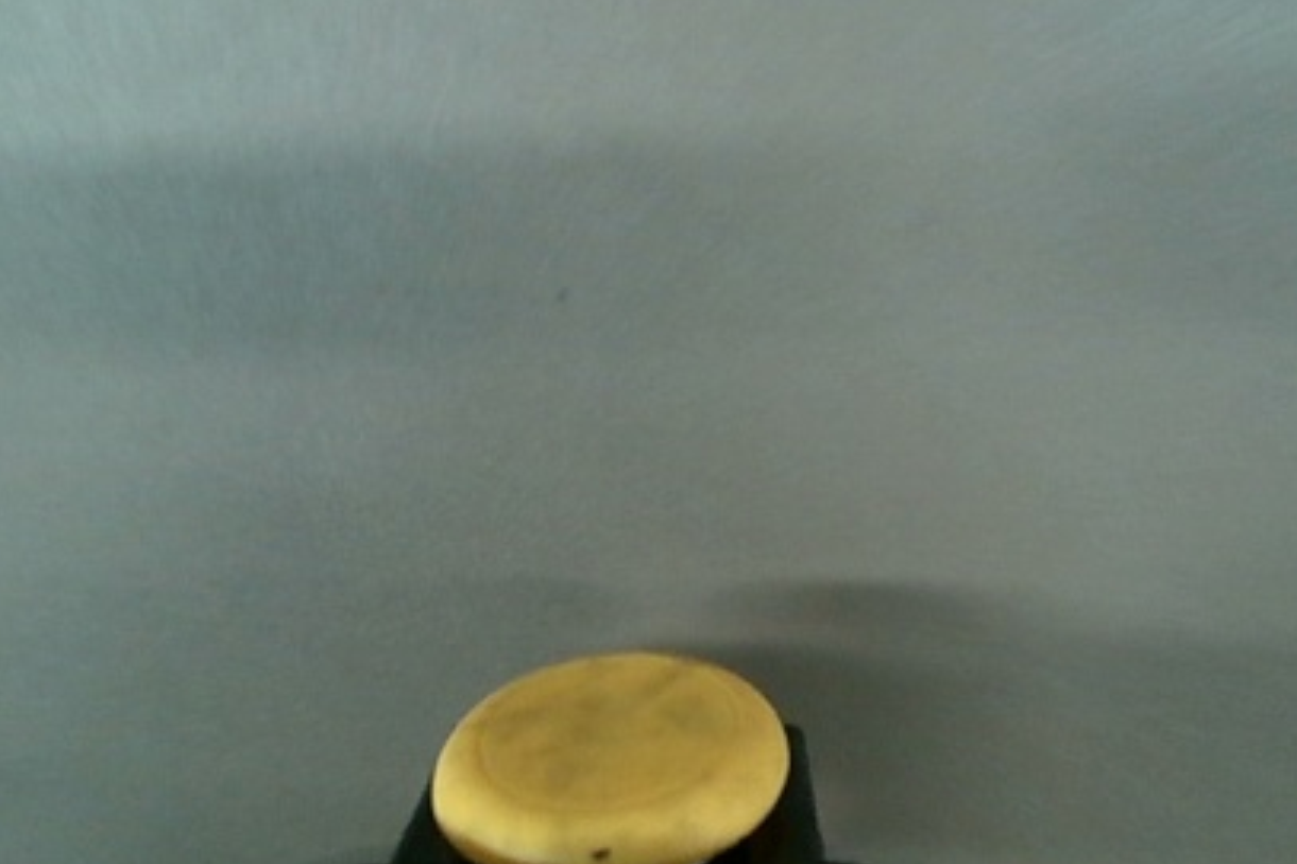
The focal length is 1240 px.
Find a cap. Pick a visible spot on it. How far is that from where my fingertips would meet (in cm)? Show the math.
Where the fingertips would meet: pixel (627, 792), depth ≈ 16.4 cm
Cap: pixel (613, 769), depth ≈ 13.4 cm
Forward = object depth - fingertip depth = 13.4 - 16.4 = -3.0 cm
Right of the fingertips ≈ 0.0 cm
Down from the fingertips ≈ -1.3 cm
Distance = √(forward² + right² + down²) = √((-3.0)² + 0.0² + (-1.3)²) = 3.3 cm
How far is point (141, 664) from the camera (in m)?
0.200
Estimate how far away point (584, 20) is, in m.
0.169
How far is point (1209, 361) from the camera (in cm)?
16.4
